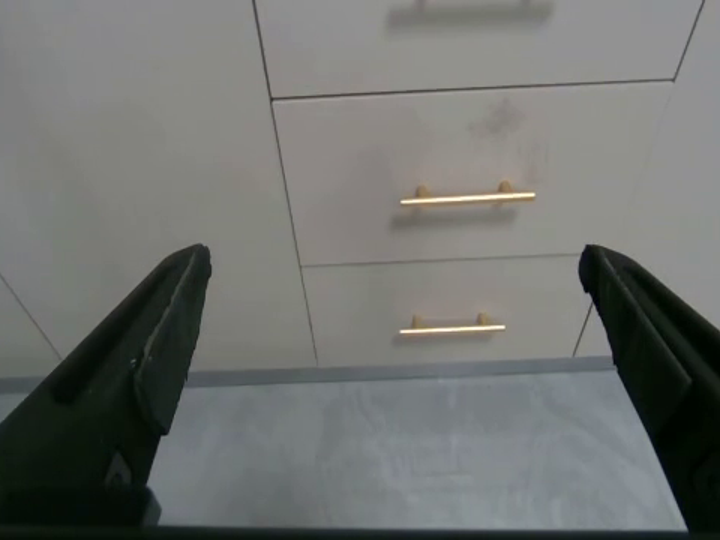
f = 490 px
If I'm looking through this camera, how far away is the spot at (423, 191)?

Maybe 55.0 cm.

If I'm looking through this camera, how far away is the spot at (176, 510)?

Maybe 71.3 cm.

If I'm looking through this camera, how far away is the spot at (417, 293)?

Maybe 65.9 cm.

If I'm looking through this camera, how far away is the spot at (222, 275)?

Maybe 63.9 cm.

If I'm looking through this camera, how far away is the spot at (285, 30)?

Maybe 43.6 cm.

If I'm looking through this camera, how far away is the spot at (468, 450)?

Maybe 75.9 cm.

